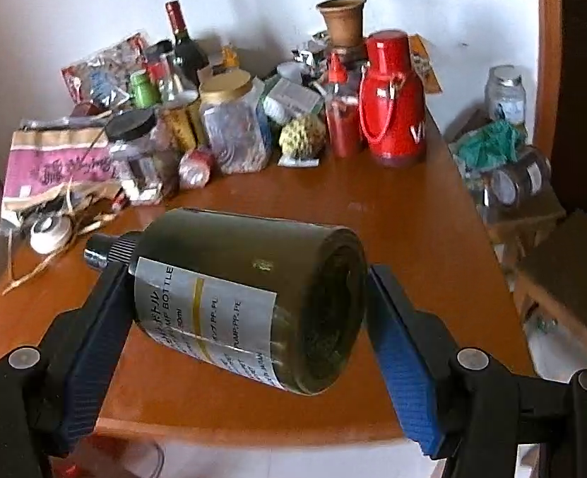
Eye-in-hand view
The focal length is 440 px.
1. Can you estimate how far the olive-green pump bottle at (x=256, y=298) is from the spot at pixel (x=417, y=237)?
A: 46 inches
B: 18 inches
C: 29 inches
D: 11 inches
B: 18 inches
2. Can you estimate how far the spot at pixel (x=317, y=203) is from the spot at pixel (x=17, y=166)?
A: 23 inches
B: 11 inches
A: 23 inches
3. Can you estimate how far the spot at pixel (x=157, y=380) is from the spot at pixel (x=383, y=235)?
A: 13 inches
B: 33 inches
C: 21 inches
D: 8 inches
A: 13 inches
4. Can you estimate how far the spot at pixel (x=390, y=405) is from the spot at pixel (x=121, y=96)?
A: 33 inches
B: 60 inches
A: 33 inches
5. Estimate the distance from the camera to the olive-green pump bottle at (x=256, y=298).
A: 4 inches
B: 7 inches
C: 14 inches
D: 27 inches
A: 4 inches
